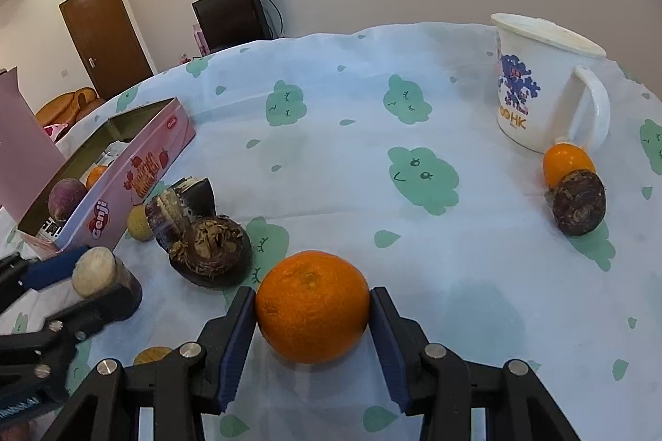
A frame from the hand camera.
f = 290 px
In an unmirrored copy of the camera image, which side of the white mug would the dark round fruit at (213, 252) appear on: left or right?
Left.
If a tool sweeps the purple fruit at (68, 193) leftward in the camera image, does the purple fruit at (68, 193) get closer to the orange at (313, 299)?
No.
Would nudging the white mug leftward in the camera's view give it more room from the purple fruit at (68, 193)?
No.
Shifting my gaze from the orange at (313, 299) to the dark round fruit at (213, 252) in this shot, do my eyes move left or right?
Left.
